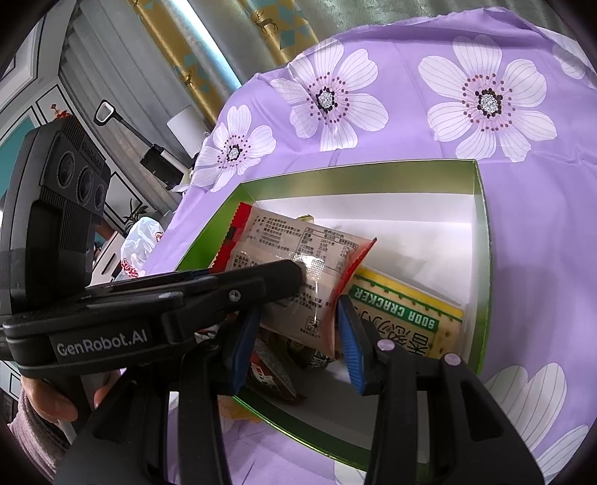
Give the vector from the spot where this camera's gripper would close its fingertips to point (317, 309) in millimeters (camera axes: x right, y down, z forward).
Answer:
(8, -4, -18)

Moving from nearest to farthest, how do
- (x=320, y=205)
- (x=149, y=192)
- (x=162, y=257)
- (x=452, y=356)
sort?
(x=452, y=356) → (x=320, y=205) → (x=162, y=257) → (x=149, y=192)

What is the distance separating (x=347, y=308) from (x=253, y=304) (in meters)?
0.04

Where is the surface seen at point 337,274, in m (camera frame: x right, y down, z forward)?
(0.019, 0.015, 0.113)

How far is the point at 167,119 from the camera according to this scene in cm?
110.6

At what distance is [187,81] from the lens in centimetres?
83.7

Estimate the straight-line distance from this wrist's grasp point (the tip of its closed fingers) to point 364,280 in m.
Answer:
0.04

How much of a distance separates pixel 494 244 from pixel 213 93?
1.23 metres

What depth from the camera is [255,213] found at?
13.4cm

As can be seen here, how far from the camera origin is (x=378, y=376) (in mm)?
63

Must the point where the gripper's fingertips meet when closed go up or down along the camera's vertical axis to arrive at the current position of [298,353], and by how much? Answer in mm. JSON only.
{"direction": "down", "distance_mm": 41}

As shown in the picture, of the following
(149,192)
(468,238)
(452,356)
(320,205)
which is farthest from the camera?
(149,192)

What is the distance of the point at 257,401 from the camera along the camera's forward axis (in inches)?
4.39

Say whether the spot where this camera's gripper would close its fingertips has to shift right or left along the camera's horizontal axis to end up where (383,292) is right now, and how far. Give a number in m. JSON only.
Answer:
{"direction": "right", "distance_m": 0.049}

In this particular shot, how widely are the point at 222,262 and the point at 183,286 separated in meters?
0.06

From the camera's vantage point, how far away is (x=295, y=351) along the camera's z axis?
0.492 ft

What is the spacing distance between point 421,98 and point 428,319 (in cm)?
34.8

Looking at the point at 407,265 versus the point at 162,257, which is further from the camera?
the point at 162,257

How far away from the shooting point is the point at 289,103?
0.39 meters

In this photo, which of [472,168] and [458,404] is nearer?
[458,404]

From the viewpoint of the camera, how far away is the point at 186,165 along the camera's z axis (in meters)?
1.33

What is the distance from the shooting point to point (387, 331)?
121 mm

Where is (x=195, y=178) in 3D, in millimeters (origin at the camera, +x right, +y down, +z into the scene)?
(-263, -164, 522)

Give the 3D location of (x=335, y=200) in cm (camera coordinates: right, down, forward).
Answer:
(3.8, -4.6, 23.9)

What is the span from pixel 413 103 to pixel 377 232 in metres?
0.26

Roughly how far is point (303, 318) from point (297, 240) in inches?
1.61

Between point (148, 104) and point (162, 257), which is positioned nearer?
point (162, 257)
